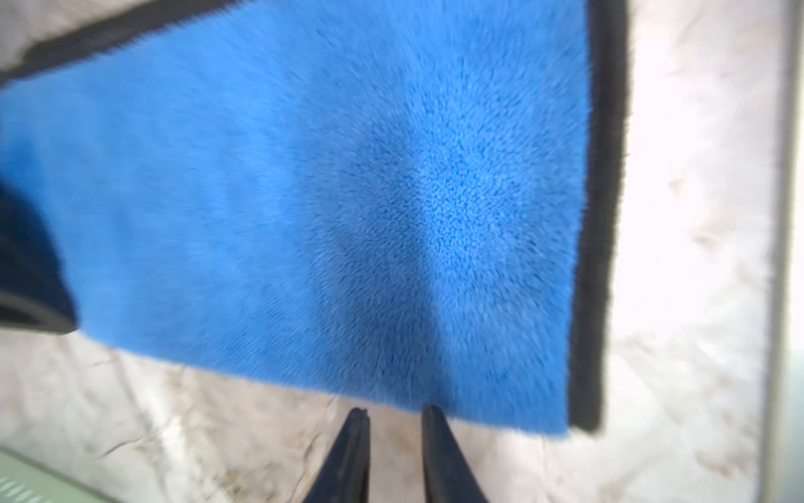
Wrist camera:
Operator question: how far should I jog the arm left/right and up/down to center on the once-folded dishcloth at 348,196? Adjust 19 mm to the left and 59 mm up.
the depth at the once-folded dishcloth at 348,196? Somewhere near 108 mm.
